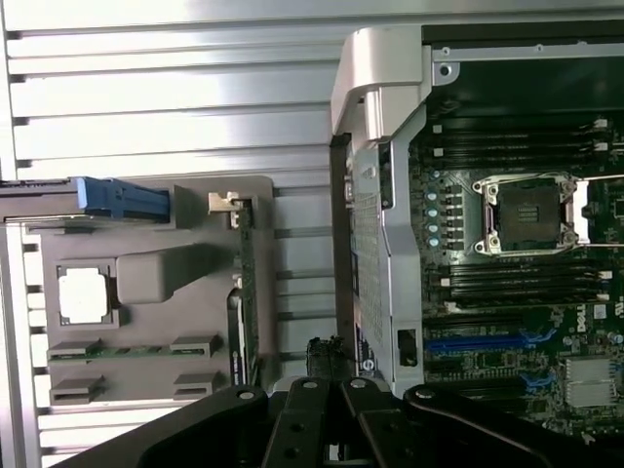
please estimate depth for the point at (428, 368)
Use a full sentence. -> From the viewpoint of this photo, the point at (428, 368) is 35.6 centimeters away.
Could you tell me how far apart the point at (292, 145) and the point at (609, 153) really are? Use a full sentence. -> The distance of the point at (292, 145) from the point at (609, 153) is about 29.4 centimeters.
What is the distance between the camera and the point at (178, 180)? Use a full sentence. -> The range from the camera to the point at (178, 180) is 35.8 centimeters.
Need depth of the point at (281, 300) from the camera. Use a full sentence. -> In camera coordinates, the point at (281, 300) has a depth of 37.1 centimeters.
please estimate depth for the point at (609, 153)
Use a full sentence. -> In camera coordinates, the point at (609, 153) has a depth of 35.1 centimeters.
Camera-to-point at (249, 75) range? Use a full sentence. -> The range from the camera to the point at (249, 75) is 36.0 centimeters.
